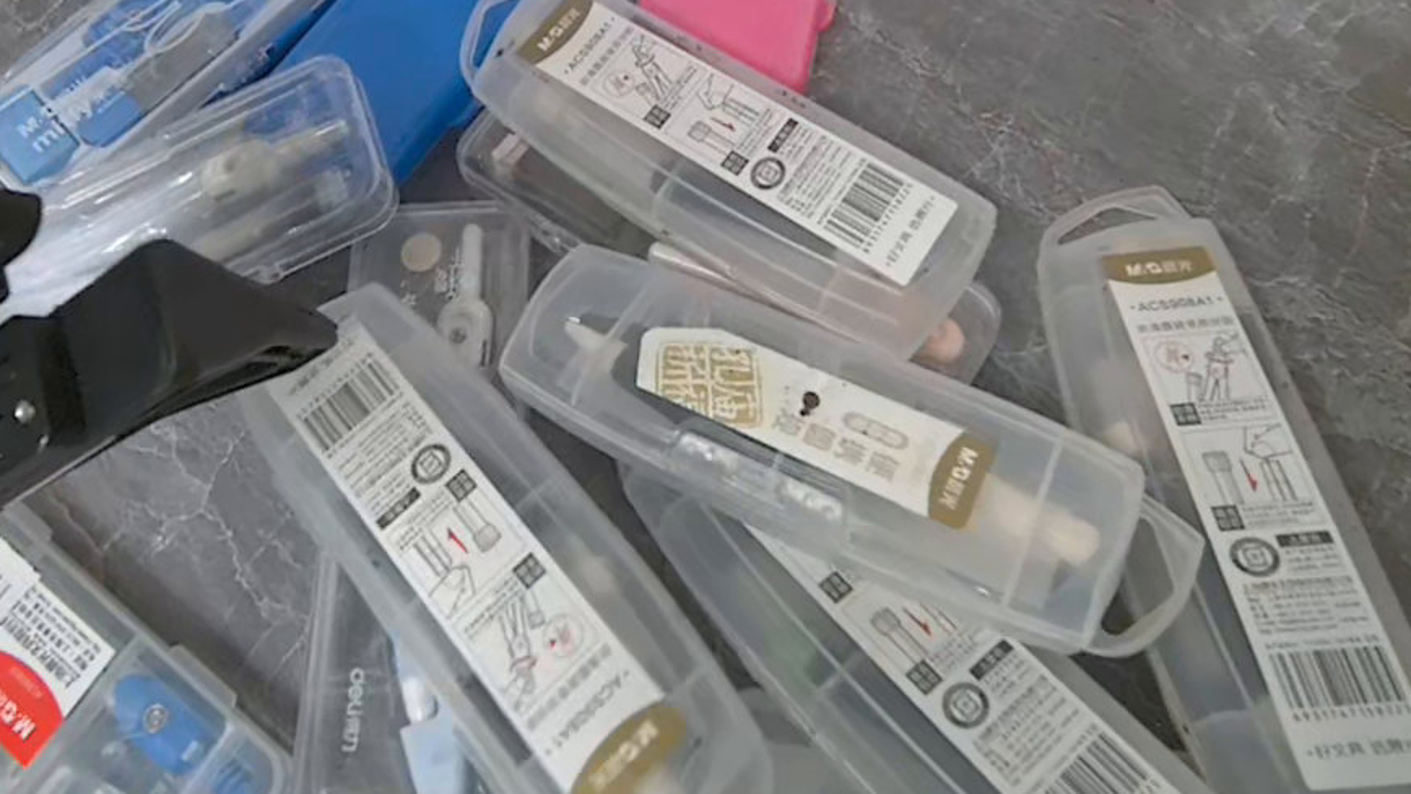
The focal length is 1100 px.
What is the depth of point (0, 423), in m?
0.16
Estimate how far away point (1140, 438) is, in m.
0.23
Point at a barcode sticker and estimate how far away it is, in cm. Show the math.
Position in the image: (789, 165)
Edges: (548, 15), (931, 248)
Size in the image = √((931 − 548)² + (248 − 15)²) = 448 px
Real size ≈ 10.9 cm
Distance = focal length × real size ÷ size in the image = 1100 × 10.9 ÷ 448 = 26.8 cm
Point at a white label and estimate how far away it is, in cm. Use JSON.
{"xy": [1330, 666], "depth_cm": 19.5}
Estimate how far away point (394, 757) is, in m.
0.22
